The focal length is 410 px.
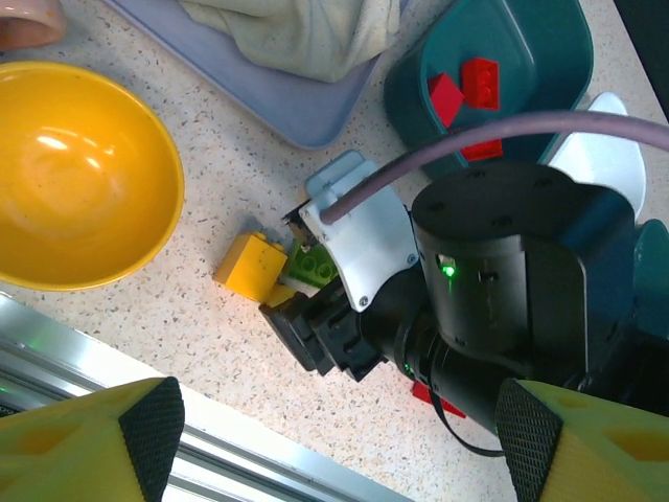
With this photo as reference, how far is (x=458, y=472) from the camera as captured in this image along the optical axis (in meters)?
0.439

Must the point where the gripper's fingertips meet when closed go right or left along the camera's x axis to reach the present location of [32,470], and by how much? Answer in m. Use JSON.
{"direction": "left", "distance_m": 0.042}

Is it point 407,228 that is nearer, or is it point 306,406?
point 407,228

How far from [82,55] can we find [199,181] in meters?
0.101

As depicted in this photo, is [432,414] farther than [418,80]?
Yes

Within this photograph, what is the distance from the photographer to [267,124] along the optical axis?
30.1cm

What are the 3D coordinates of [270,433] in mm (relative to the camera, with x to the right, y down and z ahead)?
(-51, 147, 325)

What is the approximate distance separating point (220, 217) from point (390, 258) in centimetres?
13.4

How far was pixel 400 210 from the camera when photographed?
231 millimetres

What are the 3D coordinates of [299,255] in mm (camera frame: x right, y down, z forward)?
(-26, 4, 308)

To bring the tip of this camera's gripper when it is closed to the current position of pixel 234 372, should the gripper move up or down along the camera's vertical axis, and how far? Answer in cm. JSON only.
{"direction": "down", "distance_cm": 5.8}

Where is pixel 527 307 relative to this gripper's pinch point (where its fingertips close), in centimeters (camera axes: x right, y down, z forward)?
(6.6, -1.4, 4.8)

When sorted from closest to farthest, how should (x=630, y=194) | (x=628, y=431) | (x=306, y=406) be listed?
(x=628, y=431)
(x=306, y=406)
(x=630, y=194)

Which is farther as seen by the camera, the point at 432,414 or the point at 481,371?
the point at 432,414

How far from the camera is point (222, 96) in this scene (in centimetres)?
29.3

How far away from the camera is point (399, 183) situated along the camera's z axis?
0.382 meters

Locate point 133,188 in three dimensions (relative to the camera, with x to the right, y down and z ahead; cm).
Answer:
(-12.1, -3.7, 24.2)

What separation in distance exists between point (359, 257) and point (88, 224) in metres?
0.161

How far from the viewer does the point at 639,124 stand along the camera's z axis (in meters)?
0.134

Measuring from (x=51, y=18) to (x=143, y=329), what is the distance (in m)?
0.182

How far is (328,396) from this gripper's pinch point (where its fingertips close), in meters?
0.273

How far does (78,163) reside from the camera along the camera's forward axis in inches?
9.27

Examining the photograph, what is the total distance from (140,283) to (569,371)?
0.816 feet

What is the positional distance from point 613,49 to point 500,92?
275 mm

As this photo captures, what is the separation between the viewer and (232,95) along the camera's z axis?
28.4cm

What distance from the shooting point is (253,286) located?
27.9 cm

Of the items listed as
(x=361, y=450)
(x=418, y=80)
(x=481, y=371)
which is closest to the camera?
(x=481, y=371)
